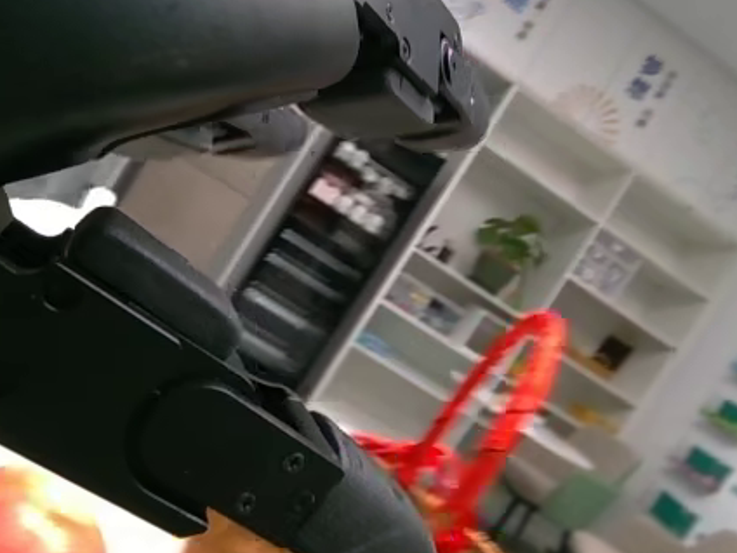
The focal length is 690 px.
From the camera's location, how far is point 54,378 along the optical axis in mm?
90

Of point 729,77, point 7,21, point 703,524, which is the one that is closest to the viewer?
point 7,21

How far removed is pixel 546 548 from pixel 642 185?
199.8 centimetres

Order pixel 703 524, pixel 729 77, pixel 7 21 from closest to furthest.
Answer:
pixel 7 21 < pixel 703 524 < pixel 729 77

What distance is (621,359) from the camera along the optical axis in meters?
4.082

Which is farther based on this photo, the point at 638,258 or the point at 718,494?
the point at 638,258

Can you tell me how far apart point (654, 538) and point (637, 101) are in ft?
7.107

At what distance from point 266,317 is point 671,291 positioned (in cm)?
230.6

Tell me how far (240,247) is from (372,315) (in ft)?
2.722

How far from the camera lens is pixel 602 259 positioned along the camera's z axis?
153.40 inches

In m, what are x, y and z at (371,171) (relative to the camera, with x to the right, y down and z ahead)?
(0.012, -0.585, 3.827)

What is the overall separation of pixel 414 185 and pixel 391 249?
38.2 cm

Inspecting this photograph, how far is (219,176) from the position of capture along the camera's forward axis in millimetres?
3543

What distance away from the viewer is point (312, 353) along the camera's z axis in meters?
3.900

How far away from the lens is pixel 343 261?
152.91 inches

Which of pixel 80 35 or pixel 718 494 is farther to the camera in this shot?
pixel 718 494

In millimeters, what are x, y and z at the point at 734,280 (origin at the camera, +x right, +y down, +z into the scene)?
(1964, 22, 3743)

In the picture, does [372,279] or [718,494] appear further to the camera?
[372,279]

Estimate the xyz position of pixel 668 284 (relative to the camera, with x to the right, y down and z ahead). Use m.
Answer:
(1.705, 0.043, 3.967)

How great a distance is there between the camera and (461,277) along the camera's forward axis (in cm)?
381.3

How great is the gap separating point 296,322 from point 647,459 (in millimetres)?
1981

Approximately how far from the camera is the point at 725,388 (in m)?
3.389

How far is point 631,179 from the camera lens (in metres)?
3.735
